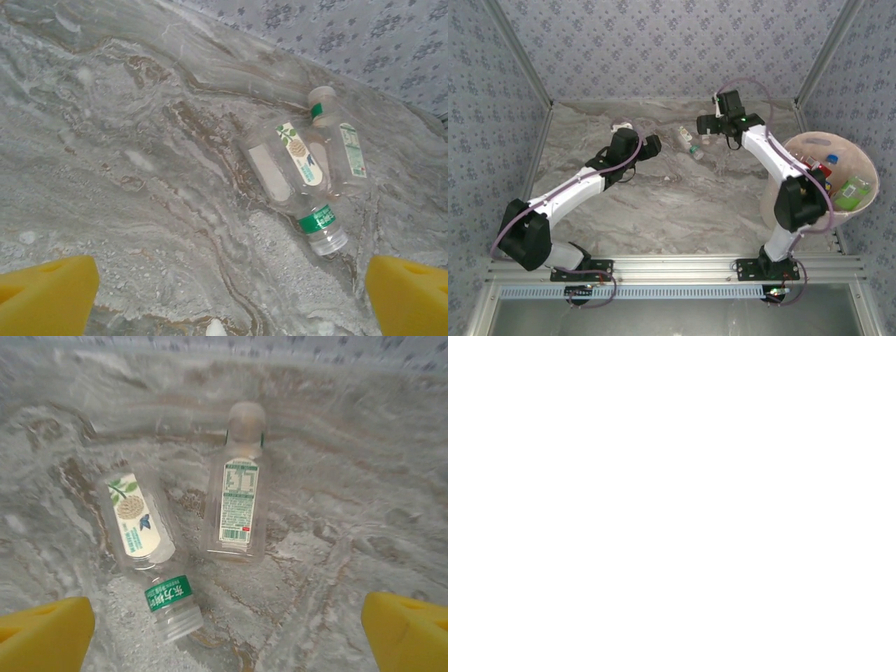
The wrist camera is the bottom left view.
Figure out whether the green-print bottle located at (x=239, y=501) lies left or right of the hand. right
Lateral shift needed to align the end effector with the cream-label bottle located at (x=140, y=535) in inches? left 2.9
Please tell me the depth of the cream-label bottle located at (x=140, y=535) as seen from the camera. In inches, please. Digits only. 9.2
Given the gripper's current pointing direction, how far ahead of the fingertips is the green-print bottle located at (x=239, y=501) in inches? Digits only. 5.8
